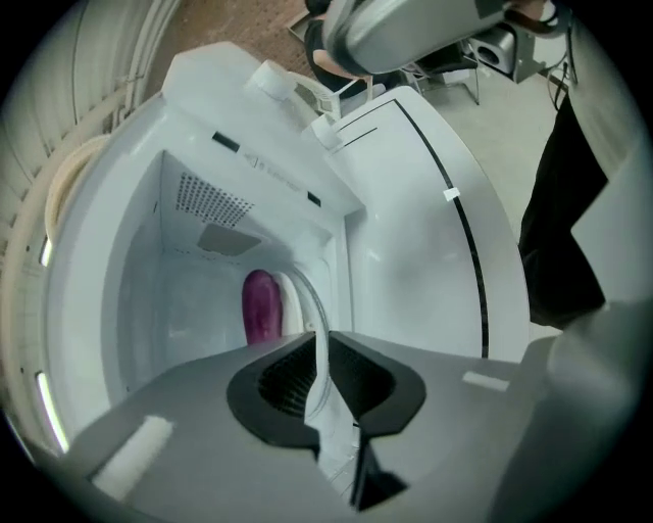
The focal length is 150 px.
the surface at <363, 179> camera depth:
21.6 centimeters.
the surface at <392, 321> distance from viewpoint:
15.0 centimeters.
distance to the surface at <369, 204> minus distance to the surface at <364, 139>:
-3.8 centimeters.
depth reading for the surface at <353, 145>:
25.0 centimeters.
